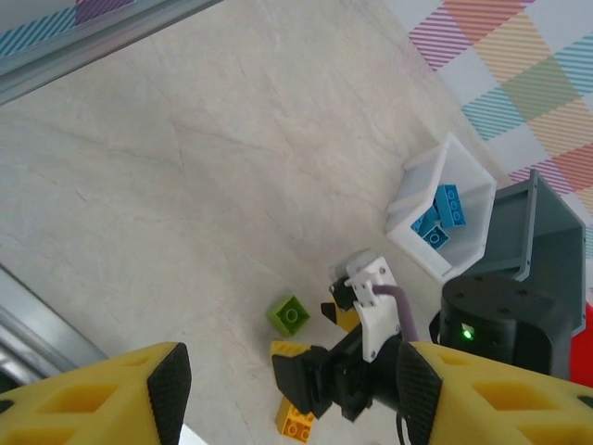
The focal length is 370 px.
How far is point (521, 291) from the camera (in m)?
0.226
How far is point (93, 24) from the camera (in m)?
0.401
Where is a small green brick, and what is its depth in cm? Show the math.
Pixel: (287, 315)
Endpoints: (278, 302), (298, 329)
Span in the image = sqrt((298 - 278)^2 + (329 - 302)^2) = 34 px
Actual span: about 3.7 cm
Distance from the camera = focal length * actual span / span in the image = 370 * 3.7 / 34 = 40.3 cm
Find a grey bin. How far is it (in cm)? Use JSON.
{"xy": [548, 231], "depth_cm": 62.4}
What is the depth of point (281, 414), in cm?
36.2
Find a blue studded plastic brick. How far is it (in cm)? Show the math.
Pixel: (447, 199)
Endpoints: (444, 184), (454, 227)
Span in the image = sqrt((454 - 444)^2 + (227 - 184)^2) = 44 px
Actual span: about 6.6 cm
Distance from the camera = focal length * actual span / span in the image = 370 * 6.6 / 44 = 55.5 cm
